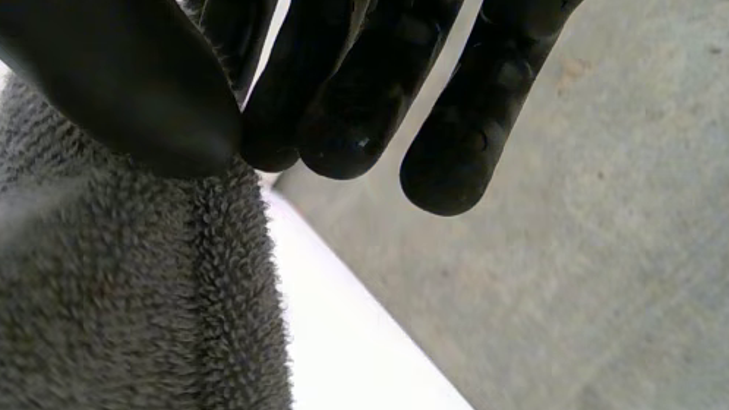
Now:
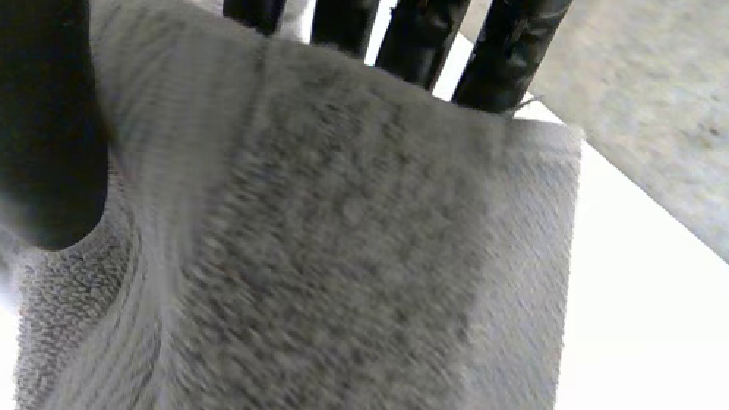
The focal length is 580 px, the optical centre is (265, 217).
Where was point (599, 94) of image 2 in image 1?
out of view
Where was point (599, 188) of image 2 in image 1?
out of view
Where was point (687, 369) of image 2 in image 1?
out of view
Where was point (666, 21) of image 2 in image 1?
out of view
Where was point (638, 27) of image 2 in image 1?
out of view
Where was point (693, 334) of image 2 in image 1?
out of view
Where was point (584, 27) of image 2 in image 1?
out of view
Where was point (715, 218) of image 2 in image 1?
out of view
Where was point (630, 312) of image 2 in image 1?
out of view
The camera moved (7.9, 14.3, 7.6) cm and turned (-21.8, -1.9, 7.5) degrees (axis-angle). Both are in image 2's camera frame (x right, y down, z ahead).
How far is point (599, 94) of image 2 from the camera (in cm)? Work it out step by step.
Same point in image 1: out of view, so can't triangulate
Depth by eye ≈ 58.4 cm
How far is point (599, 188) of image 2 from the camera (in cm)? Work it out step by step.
Same point in image 1: out of view, so can't triangulate
Depth by eye ≈ 51.0 cm
